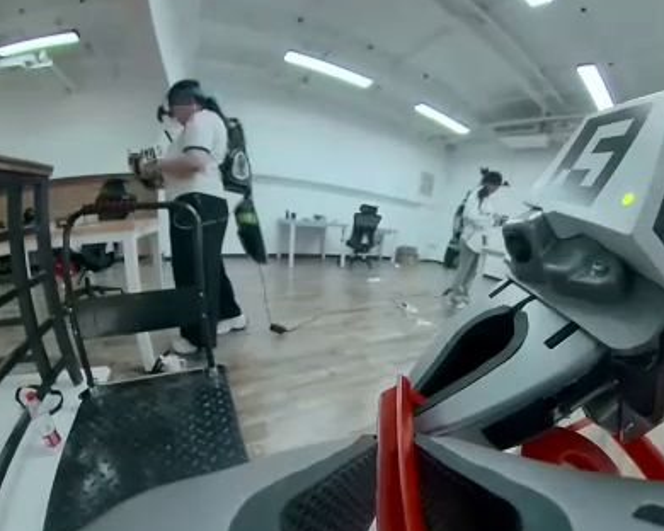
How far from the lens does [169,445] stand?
61.4 cm

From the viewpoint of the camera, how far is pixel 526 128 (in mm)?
3580

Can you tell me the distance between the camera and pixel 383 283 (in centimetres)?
358.1

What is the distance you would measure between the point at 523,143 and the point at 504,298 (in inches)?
220.33

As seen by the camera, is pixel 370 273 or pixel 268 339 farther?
pixel 370 273

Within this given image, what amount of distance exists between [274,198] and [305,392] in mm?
4072

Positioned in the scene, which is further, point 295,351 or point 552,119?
point 552,119

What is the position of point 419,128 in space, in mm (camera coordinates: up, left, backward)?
(3078, -1785, -5265)

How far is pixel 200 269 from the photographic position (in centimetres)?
94.6

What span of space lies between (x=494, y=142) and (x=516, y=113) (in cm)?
91.2

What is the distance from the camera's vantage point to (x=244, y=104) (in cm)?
411.0

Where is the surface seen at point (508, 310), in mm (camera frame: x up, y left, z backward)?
(-22, -93, -116)

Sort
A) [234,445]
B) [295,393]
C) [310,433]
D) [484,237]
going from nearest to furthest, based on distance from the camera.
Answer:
1. [234,445]
2. [310,433]
3. [295,393]
4. [484,237]

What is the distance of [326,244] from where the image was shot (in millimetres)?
5300

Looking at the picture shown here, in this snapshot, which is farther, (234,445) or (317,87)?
(317,87)

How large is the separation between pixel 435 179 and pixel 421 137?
3.425ft

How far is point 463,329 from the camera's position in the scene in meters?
0.133

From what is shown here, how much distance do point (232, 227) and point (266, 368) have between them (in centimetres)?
375.0

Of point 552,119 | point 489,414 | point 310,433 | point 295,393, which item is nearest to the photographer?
point 489,414

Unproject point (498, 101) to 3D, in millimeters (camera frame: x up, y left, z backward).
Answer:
(3061, -2724, -3697)

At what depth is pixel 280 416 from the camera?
1.004 metres

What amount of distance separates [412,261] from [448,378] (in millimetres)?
5904

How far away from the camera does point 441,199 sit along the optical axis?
5.982 meters
